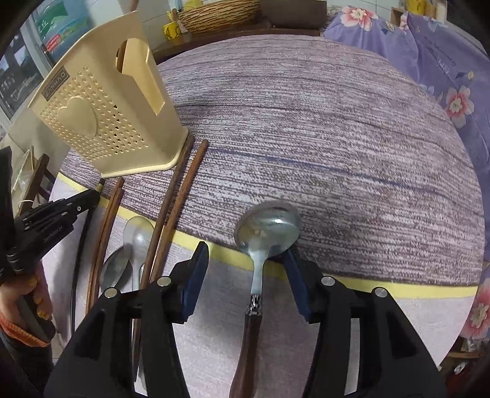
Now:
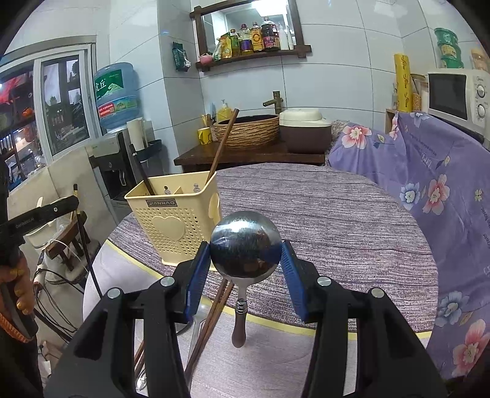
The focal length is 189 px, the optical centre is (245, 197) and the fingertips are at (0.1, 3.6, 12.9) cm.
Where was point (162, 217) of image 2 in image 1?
[64, 106]
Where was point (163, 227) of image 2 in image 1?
[70, 120]
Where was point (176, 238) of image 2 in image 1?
[91, 131]
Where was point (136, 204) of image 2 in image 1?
[37, 106]
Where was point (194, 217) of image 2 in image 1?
[95, 83]
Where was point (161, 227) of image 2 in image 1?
[69, 122]
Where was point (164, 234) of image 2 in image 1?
[79, 133]
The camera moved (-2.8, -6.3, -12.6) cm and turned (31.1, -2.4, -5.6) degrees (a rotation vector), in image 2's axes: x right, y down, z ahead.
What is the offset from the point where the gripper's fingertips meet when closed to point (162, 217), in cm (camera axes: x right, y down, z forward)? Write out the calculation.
In image 1: (64, 106)
Lens distortion: too large to triangulate
Estimated depth ≈ 25.4 cm
Right of the camera ≈ -12.0 cm
Down from the camera ≈ 2.9 cm
From the fingertips = (right, down, depth) - fingertips = (-12.0, 2.9, 25.4) - (0.1, 3.6, 12.9) = (-12.1, -0.7, 12.5) cm
Between the fingers? no
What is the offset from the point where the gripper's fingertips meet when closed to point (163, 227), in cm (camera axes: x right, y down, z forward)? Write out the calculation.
In image 1: (70, 120)
Lens distortion: too large to triangulate
Estimated depth ≈ 26.5 cm
Right of the camera ≈ -12.5 cm
Down from the camera ≈ 4.4 cm
From the fingertips = (right, down, depth) - fingertips = (-12.5, 4.4, 26.5) - (0.1, 3.6, 12.9) = (-12.6, 0.8, 13.6) cm
Between the fingers? no
